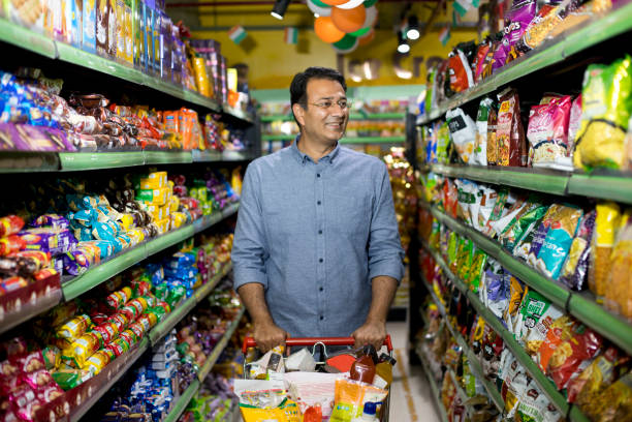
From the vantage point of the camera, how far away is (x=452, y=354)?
3.42m

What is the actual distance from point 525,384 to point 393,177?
3642mm

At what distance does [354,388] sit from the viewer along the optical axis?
5.33 feet

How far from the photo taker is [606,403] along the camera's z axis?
1.36m

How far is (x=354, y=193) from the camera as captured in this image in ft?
8.30

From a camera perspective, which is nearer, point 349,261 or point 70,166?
point 70,166

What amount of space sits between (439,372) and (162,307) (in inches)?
85.1

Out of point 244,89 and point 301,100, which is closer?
point 301,100

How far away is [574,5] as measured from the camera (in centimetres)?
170

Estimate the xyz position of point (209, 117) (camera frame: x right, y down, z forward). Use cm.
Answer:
(-81, -71, 396)

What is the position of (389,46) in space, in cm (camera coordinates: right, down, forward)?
(125, -280, 887)

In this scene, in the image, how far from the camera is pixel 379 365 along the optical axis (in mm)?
1784

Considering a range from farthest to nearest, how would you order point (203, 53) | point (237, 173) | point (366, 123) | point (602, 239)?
point (366, 123) → point (237, 173) → point (203, 53) → point (602, 239)

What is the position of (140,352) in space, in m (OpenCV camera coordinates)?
(-0.75, 0.61, 2.25)

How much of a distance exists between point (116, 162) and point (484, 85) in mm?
1612

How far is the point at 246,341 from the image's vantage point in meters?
2.03

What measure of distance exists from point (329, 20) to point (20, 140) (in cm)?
495

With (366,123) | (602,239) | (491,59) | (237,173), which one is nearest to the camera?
(602,239)

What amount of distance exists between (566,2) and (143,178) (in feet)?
6.71

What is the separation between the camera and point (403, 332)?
5746mm

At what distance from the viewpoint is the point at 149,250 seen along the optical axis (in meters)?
2.38

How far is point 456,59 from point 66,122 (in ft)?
7.05
